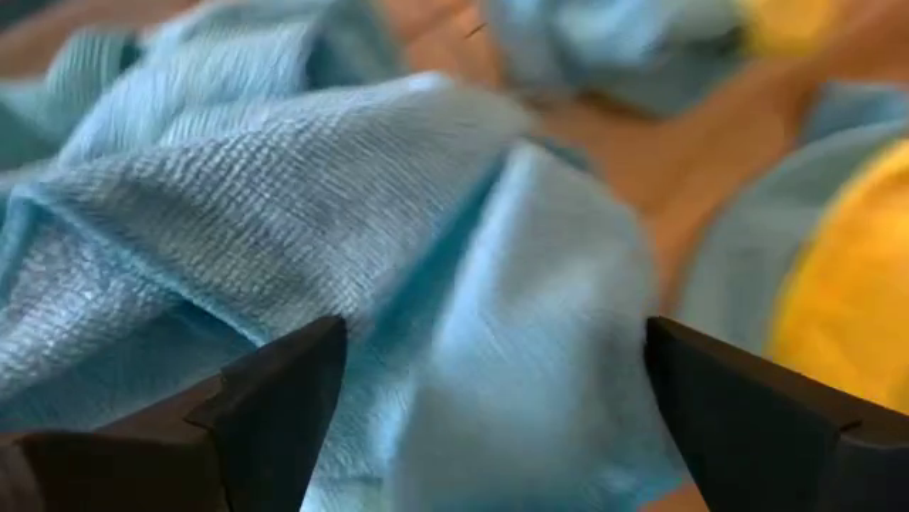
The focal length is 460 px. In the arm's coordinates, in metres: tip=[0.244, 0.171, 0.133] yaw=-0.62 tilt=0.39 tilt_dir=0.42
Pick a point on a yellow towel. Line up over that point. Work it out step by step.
Yellow towel: pixel (841, 326)
Going straight down, the gripper lands at: (498, 339)
Offset right in the image ≈ 0.230 m
Offset up in the image ≈ -0.021 m (measured in the arm's xy plane; from this camera angle, the point appears above the landing spot)
Image right, in the arm's axes = (cos(yaw), sin(yaw)) = (cos(-0.62), sin(-0.62)) = (0.814, -0.581)
Image up, in the arm's axes = (-sin(yaw), cos(yaw)) = (0.581, 0.814)
Move = offset right × image right + offset up × image up = 0.230 × (0.814, -0.581) + (-0.021) × (0.581, 0.814) = (0.175, -0.151) m
New position = tip + move = (0.244, 0.171) + (0.175, -0.151) = (0.419, 0.020) m
Distance to move = √(0.175² + (-0.151)²) = 0.231 m
Lined up before moving (within 0.02 m)? 0.231 ≥ 0.02, so no
